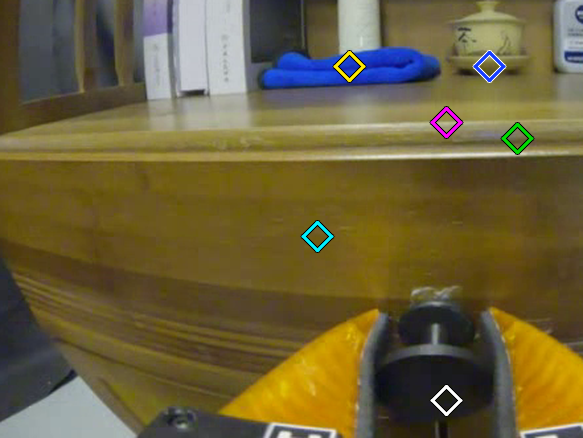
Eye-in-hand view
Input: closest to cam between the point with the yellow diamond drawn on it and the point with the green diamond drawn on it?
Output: the point with the green diamond drawn on it
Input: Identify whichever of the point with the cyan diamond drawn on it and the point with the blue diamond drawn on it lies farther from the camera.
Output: the point with the blue diamond drawn on it
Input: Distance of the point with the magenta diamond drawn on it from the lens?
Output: about 4.7 inches
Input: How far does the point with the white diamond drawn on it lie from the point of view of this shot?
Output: about 4.0 inches
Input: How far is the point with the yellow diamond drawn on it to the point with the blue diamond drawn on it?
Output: about 5.3 inches
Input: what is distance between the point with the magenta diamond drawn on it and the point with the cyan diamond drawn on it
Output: about 2.3 inches
